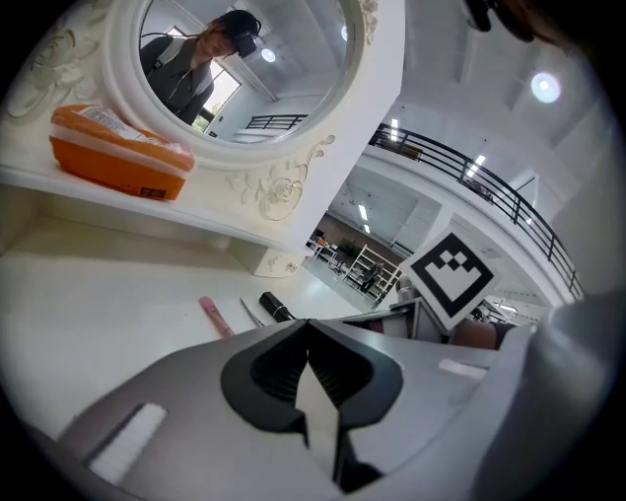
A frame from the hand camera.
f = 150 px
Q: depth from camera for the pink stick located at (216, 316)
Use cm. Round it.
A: approx. 15 centimeters
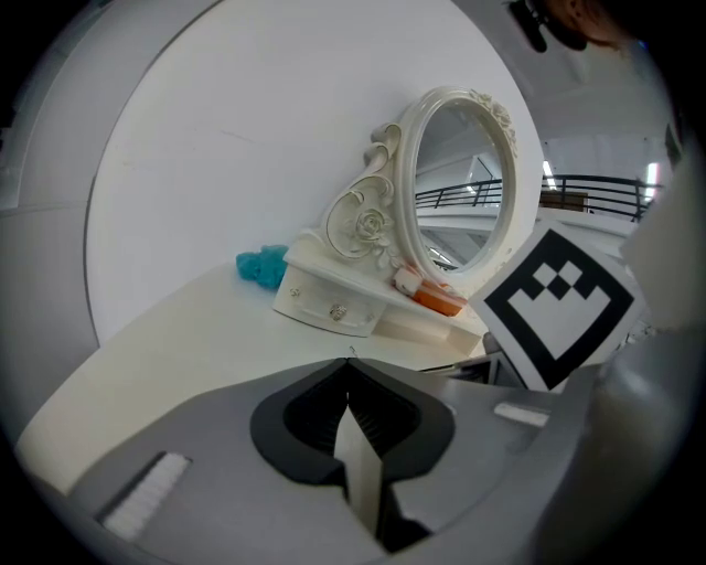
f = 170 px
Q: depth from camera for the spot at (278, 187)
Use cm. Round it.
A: approx. 28 centimeters
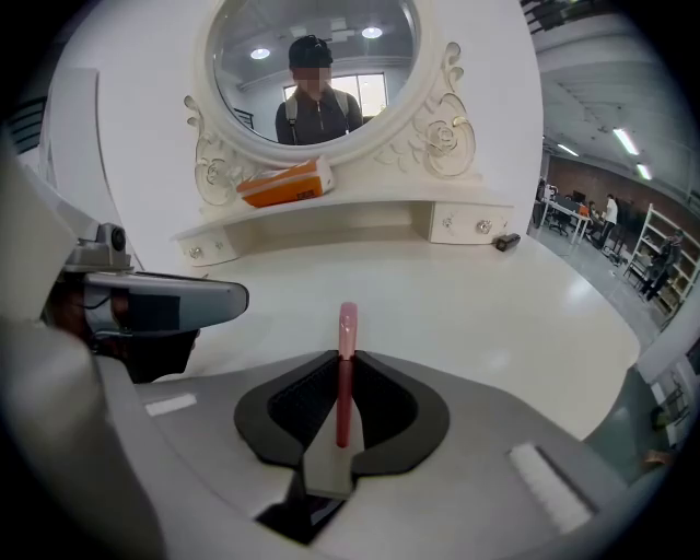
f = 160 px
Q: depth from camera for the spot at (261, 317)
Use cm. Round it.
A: approx. 18 centimeters
